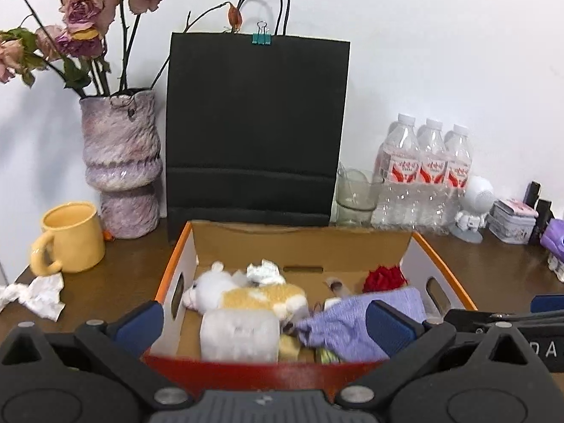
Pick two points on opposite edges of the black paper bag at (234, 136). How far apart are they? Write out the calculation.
Real size ≈ 25.4 cm
Endpoints: (165, 135), (341, 139)
Size in the image = sqrt((341 - 165)^2 + (139 - 135)^2) = 176 px
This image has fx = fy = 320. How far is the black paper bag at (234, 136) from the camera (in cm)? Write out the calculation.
Distance from the camera = focal length * real size / size in the image = 320 * 25.4 / 176 = 46.2 cm
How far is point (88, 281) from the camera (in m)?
0.405
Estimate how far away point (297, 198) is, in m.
0.483
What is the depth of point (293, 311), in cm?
31.9
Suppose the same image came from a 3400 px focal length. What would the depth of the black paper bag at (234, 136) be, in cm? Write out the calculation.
Distance from the camera = focal length * real size / size in the image = 3400 * 25.4 / 176 = 490.7 cm
